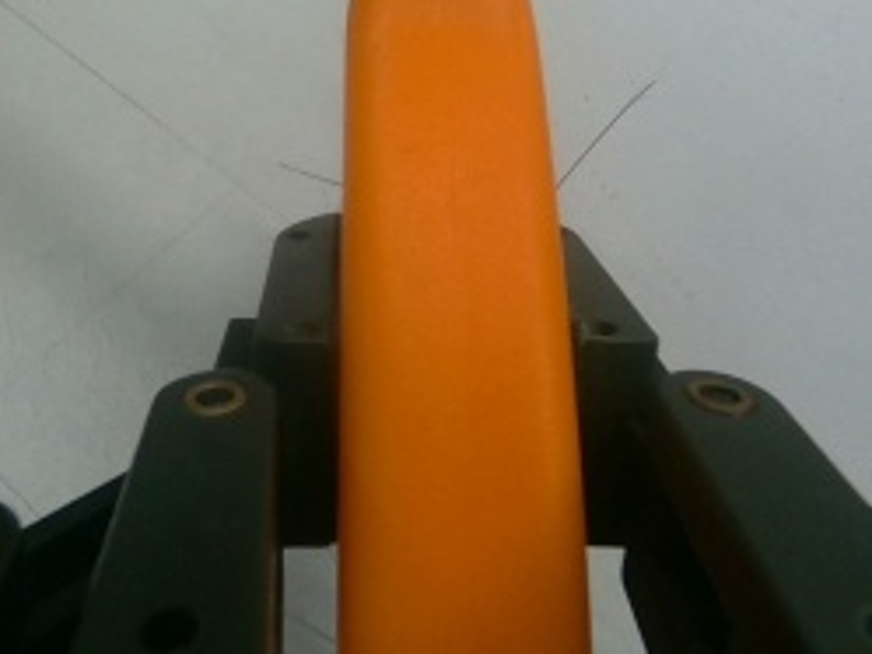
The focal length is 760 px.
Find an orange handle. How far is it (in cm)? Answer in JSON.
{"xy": [460, 463], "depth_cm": 7.0}
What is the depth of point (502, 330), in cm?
7.6
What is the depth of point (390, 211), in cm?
8.2
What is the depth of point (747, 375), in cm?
19.7
